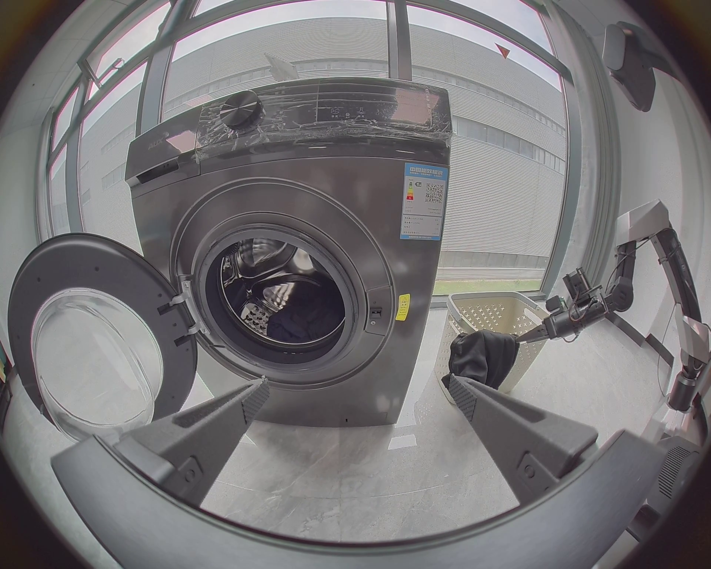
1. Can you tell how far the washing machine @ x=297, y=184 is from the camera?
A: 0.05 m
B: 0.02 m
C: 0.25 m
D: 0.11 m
C
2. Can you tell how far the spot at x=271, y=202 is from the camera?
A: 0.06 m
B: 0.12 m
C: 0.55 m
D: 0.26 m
D
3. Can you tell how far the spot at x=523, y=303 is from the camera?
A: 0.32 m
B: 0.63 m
B
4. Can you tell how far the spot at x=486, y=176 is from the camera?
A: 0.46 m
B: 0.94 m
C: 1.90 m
B
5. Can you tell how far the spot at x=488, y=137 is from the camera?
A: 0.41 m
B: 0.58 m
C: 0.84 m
C
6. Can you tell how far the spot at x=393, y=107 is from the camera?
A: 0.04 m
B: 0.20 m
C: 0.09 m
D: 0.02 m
B
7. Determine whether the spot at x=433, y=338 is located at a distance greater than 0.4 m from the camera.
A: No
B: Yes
B
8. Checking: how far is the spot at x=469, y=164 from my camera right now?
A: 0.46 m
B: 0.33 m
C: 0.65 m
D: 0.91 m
D
